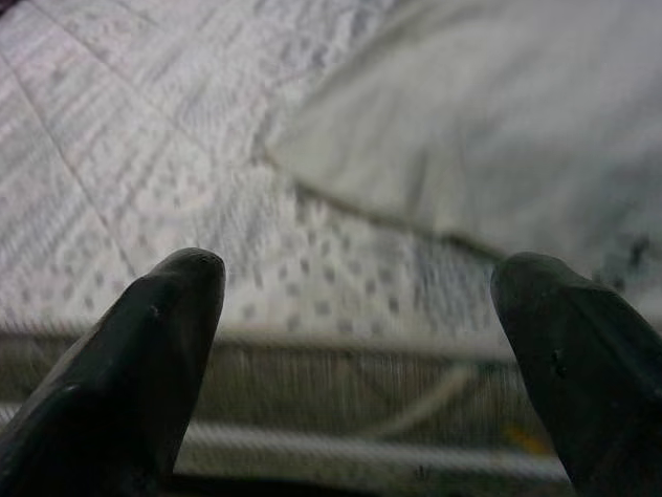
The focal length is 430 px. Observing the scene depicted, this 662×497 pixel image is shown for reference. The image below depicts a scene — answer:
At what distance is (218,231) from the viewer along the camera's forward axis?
0.296 meters

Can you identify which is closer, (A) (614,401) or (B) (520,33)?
(A) (614,401)

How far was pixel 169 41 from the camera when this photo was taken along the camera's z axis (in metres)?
0.553

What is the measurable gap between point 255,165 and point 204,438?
0.658ft

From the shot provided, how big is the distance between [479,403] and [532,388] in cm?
14.9

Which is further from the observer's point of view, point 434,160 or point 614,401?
point 434,160

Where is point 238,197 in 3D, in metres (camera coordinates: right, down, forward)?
(-0.069, -0.037, 0.317)

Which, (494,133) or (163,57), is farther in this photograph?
(163,57)

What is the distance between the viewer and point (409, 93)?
0.239 meters

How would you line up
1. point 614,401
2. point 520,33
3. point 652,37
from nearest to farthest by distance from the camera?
point 614,401 → point 652,37 → point 520,33

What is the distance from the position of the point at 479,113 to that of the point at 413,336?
118 millimetres

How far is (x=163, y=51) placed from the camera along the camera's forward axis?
0.530 meters

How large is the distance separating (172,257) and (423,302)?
0.170m

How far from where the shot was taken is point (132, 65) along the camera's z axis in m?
0.516

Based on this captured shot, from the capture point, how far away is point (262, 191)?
31.8 cm

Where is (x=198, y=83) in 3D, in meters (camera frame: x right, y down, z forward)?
(-0.141, -0.175, 0.455)

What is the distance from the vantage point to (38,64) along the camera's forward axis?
0.571 metres

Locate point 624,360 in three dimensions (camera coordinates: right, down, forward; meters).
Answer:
(0.042, 0.016, 0.060)

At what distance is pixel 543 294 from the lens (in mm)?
80

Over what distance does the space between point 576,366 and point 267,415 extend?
0.215 m

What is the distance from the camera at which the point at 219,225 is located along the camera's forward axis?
0.983ft

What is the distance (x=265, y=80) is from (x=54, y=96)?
0.252 metres

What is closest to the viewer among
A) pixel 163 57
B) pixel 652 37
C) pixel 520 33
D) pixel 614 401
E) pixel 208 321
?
pixel 614 401
